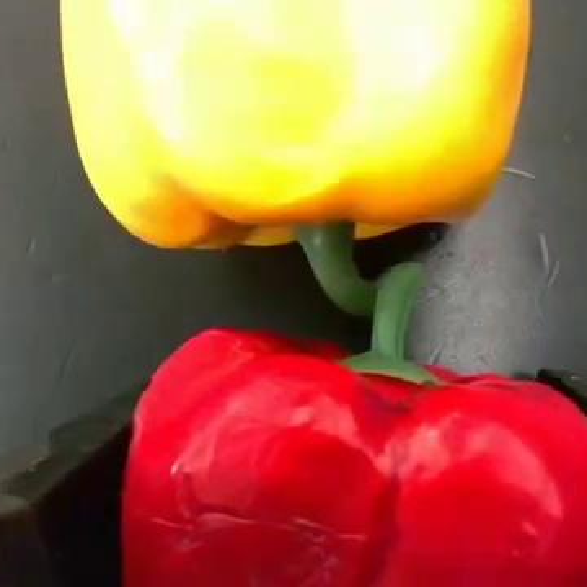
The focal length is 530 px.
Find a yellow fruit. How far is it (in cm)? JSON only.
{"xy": [274, 114], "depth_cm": 6.3}
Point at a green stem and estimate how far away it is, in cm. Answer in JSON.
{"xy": [325, 238], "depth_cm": 8.6}
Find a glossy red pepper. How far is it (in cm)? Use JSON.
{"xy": [322, 475], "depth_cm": 6.6}
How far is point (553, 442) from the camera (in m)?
0.069
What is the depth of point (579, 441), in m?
0.071
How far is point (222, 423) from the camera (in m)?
0.069
